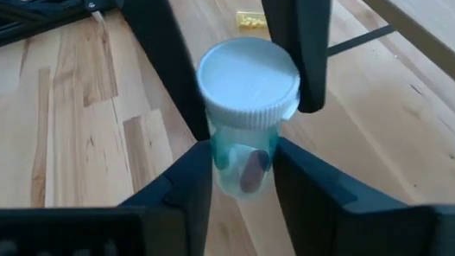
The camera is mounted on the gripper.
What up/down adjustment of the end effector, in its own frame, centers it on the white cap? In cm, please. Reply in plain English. Jog 3.6 cm up.
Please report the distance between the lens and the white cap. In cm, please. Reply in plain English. I'd say 7.7 cm.
